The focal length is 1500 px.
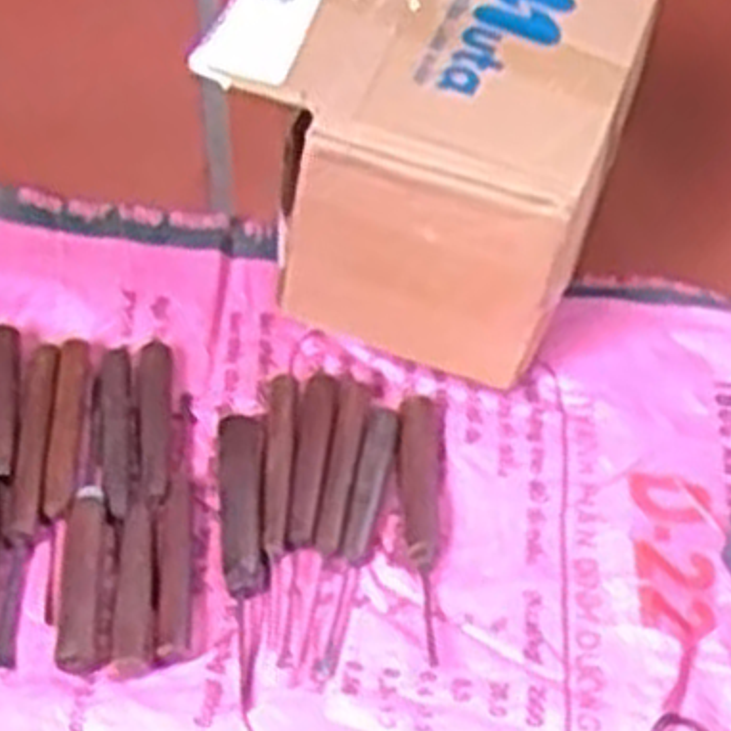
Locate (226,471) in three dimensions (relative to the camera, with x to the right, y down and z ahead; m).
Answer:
(-0.078, 0.060, 0.842)

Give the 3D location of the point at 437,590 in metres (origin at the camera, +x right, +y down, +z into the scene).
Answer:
(0.039, 0.123, 0.818)

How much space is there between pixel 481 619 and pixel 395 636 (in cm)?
5.0

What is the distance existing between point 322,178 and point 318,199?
0.014m

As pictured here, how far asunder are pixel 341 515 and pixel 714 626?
212 mm

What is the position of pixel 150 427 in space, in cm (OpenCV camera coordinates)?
(-12.3, 3.6, 85.3)

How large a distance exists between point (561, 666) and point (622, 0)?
38.6cm

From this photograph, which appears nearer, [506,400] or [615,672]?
[615,672]

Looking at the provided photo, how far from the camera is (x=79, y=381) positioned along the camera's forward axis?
2.824 feet

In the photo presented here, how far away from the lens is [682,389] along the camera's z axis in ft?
3.053

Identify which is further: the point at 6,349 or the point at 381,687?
the point at 6,349

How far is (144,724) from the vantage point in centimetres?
74.3

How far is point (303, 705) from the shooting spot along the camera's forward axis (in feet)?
2.510

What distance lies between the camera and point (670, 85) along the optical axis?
1.071 meters

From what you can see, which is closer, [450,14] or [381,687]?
[381,687]

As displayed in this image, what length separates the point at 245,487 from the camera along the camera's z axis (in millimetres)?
836

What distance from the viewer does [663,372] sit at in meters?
0.937

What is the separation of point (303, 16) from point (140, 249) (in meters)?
0.179

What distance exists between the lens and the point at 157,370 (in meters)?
0.882

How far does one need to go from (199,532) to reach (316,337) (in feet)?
0.516

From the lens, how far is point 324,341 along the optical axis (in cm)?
91.1
